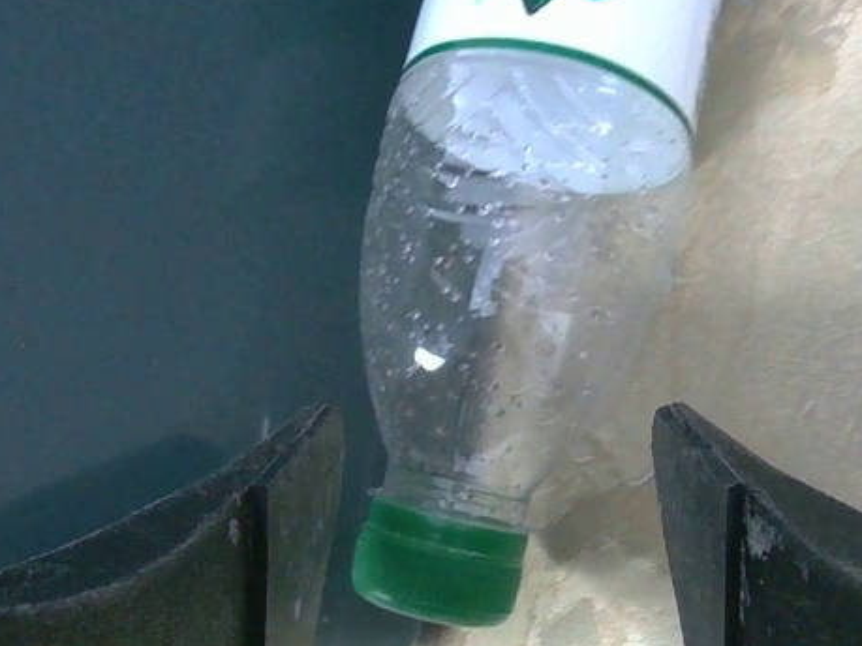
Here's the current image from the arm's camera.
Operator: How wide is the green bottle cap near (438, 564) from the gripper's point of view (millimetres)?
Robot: about 18mm
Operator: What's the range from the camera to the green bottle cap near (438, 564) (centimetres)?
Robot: about 13.9cm
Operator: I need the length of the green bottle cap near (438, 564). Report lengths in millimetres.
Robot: about 30mm
